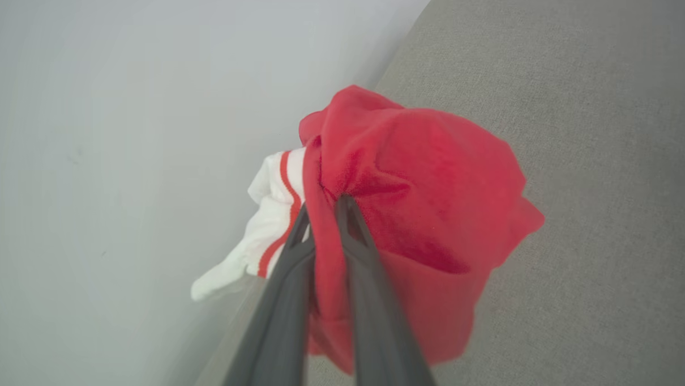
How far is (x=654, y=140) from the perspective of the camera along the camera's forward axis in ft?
0.975

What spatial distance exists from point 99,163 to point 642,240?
0.603m

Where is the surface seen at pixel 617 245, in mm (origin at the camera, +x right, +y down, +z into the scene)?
(284, 55, 274)

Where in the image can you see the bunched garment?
(429, 199)

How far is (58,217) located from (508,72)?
615 mm

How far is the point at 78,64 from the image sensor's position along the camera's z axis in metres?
0.269

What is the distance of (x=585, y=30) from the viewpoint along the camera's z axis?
382 mm

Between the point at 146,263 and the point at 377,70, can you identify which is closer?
the point at 146,263

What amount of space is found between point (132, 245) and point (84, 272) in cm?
6.0

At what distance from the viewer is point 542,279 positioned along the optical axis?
0.935 ft

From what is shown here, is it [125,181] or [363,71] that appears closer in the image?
[125,181]

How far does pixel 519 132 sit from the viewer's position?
0.353m

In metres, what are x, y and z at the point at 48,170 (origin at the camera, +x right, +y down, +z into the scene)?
(-0.317, -0.023, 0.285)

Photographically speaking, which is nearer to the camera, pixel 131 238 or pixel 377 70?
pixel 131 238

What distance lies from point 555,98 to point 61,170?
60.5 centimetres

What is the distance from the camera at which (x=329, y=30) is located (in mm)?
503

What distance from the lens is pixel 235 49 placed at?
1.269ft

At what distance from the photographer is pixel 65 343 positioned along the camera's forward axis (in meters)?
0.363
